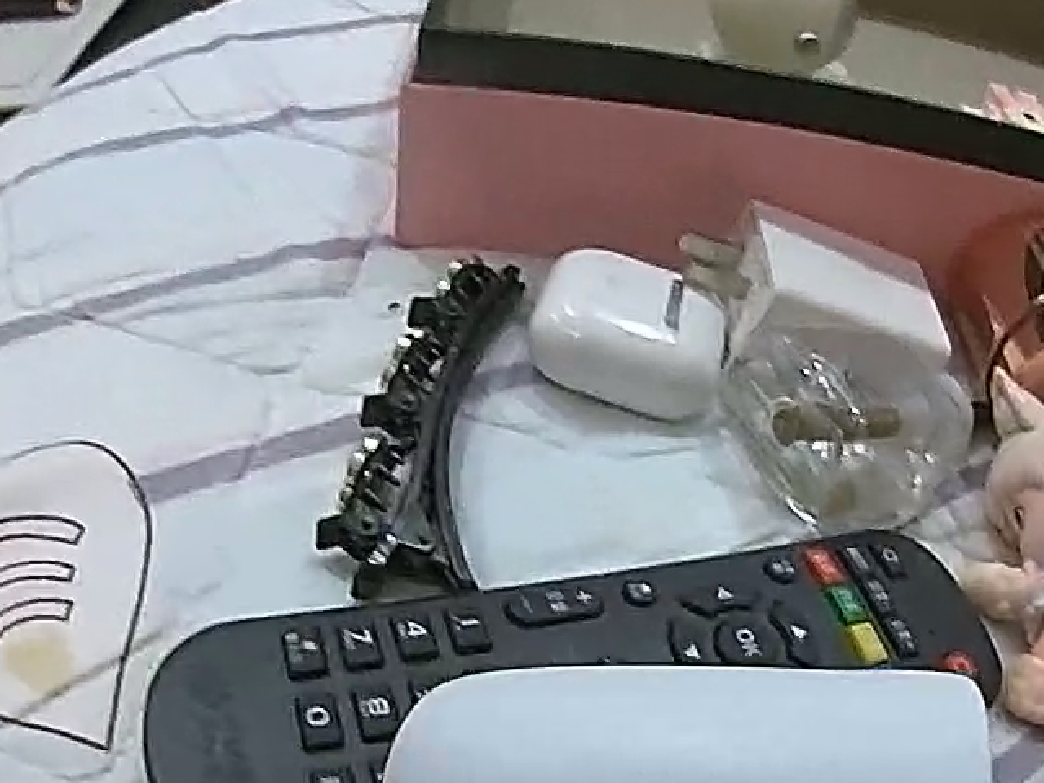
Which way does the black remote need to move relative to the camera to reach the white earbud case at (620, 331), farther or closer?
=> farther
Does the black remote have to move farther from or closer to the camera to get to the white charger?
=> farther
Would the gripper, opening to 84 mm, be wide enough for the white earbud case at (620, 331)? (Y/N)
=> Y
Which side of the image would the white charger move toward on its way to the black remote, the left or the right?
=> left
